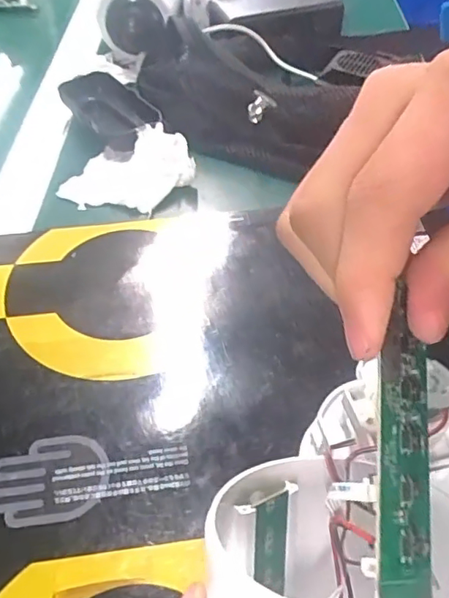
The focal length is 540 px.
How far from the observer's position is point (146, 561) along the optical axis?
0.25 meters

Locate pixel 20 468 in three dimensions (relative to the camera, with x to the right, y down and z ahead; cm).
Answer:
(-10.2, 8.5, 27.9)

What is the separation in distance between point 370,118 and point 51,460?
227 millimetres

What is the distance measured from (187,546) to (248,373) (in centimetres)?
9.7

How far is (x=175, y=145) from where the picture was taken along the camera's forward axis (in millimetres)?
425

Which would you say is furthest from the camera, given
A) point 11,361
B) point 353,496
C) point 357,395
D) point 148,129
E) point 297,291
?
point 148,129

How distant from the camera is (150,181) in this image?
0.41 m

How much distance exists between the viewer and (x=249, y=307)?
0.35 metres

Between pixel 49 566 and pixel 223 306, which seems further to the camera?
pixel 223 306

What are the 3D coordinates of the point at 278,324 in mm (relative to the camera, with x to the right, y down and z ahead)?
(34, 16, 340)

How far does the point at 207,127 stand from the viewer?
452 millimetres

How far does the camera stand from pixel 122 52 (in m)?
0.54

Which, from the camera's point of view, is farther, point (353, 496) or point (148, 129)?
point (148, 129)

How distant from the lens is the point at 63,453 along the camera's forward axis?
284 millimetres

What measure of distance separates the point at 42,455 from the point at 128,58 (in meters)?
0.42

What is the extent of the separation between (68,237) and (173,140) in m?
0.12

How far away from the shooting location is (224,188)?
1.418 ft

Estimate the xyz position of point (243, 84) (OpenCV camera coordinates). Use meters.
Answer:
(0.016, -0.172, 0.431)

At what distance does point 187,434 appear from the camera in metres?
0.29

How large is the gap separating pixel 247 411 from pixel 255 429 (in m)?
0.01

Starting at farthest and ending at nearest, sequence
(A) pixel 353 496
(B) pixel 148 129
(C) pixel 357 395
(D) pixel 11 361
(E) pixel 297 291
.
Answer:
(B) pixel 148 129, (E) pixel 297 291, (D) pixel 11 361, (C) pixel 357 395, (A) pixel 353 496

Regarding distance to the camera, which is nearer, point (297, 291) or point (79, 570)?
point (79, 570)

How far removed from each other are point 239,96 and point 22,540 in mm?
341
